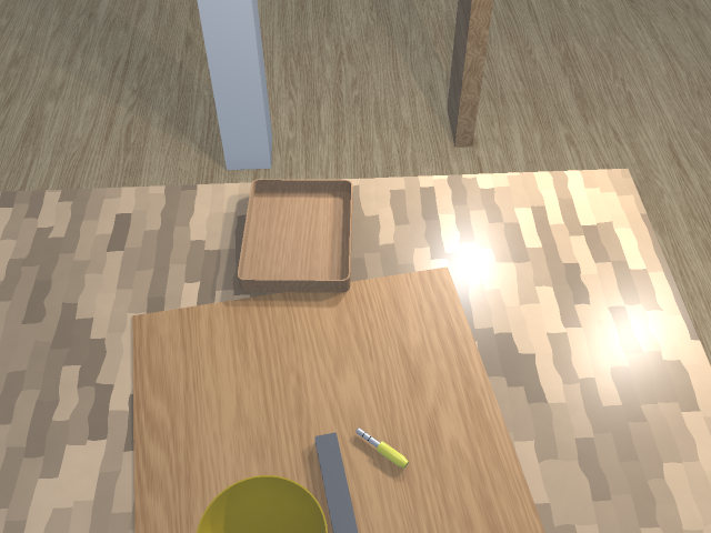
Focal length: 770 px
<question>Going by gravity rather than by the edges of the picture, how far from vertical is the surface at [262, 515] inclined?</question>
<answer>33°.</answer>
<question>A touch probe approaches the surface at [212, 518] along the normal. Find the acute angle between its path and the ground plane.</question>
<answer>22°.</answer>
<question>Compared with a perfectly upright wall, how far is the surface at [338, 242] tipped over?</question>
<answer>90°.</answer>
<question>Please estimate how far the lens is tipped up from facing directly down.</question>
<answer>41°.</answer>
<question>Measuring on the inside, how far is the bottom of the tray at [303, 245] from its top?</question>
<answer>2.1 cm.</answer>
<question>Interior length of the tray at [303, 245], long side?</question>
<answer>17.5 cm.</answer>
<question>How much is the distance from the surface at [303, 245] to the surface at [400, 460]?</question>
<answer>32.5 cm.</answer>
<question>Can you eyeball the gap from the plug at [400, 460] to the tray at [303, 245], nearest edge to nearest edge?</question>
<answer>19.0 cm.</answer>
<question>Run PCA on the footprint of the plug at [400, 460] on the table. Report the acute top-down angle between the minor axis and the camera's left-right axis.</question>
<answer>51°.</answer>
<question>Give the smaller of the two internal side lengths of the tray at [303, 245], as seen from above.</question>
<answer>13.2 cm.</answer>
